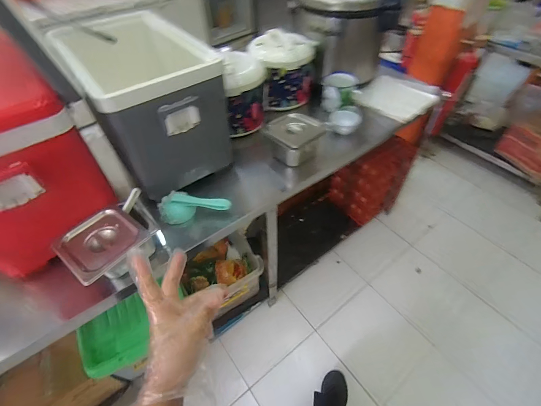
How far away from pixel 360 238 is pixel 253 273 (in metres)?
0.723

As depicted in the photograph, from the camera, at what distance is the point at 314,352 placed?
1374 millimetres

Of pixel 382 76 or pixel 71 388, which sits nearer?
pixel 71 388

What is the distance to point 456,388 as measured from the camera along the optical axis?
1.268 metres

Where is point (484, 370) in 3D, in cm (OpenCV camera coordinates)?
(96.2, 75.2, 126.7)

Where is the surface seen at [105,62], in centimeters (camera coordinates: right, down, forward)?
(-46.7, -39.7, 79.7)

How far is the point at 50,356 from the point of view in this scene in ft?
2.960

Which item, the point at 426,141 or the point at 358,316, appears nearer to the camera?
the point at 358,316

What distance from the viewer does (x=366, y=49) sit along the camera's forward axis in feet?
3.646

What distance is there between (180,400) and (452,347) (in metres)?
1.434

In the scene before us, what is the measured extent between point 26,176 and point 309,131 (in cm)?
70.7

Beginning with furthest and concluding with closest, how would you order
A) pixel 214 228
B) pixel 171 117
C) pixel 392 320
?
pixel 392 320
pixel 214 228
pixel 171 117

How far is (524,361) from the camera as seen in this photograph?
1.240m

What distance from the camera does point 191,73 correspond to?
2.105 feet

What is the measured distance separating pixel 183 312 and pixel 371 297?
1.385m

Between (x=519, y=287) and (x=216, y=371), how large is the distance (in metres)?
1.566

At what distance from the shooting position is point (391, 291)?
4.922ft

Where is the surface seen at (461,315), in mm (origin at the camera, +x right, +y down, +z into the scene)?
(938, 552, 1388)

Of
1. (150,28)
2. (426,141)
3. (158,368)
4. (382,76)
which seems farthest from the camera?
(426,141)

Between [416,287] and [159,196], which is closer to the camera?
[159,196]

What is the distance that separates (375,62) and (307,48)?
13.13 inches

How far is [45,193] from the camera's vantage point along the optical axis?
0.580 meters

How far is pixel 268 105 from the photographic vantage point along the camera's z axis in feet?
3.433
